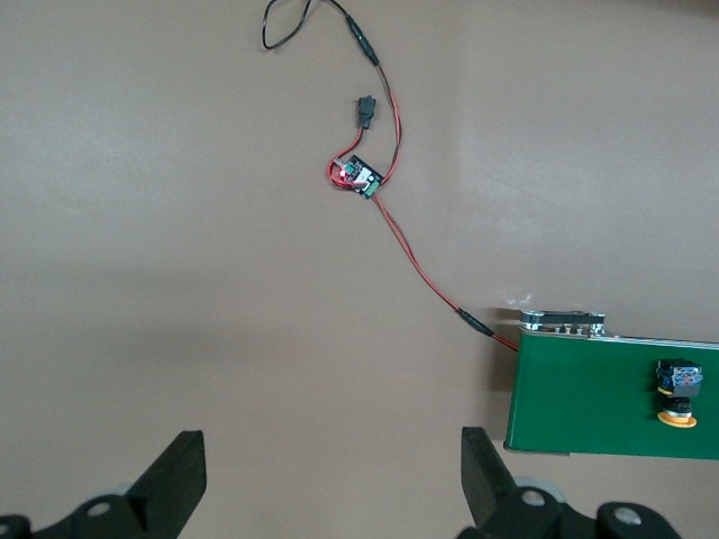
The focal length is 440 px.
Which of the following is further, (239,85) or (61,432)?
(61,432)

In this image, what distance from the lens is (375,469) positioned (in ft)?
1.992

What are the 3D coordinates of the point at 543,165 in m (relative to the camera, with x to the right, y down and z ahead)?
(0.238, -0.144, 0.573)

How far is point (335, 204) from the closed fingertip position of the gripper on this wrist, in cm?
42.7

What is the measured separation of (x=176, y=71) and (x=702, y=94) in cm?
68.2

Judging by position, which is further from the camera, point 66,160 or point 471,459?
point 66,160

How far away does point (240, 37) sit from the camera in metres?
0.532

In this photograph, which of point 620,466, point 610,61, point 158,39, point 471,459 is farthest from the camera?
point 620,466

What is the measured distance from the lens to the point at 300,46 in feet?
1.762

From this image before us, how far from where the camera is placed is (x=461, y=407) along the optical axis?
0.604 m

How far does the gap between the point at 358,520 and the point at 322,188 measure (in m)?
0.466

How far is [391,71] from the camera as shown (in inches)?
21.54

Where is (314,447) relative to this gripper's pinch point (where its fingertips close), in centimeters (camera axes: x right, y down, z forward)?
(-5.7, 17.6, 43.4)

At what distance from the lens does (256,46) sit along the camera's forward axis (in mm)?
534

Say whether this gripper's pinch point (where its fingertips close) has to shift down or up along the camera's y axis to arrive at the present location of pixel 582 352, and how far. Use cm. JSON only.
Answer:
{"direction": "down", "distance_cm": 3.4}

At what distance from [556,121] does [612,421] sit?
0.392 metres

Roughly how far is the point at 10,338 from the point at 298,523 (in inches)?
17.89

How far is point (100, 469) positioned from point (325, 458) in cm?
30.3

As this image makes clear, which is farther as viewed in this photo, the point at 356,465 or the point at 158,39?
the point at 356,465

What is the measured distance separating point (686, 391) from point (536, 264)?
234 mm

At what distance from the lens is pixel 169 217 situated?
0.552 meters

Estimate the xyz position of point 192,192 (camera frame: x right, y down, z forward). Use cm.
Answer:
(-21.6, -10.4, 55.0)

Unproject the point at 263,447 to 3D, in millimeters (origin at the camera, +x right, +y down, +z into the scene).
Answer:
(-136, 237, 594)

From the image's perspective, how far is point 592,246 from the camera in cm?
59.0

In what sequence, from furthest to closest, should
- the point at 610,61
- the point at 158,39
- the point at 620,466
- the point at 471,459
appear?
the point at 620,466 → the point at 610,61 → the point at 158,39 → the point at 471,459

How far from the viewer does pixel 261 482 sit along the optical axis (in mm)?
599

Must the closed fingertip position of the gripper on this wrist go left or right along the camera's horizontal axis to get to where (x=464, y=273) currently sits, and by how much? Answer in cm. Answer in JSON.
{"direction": "right", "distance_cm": 14.6}
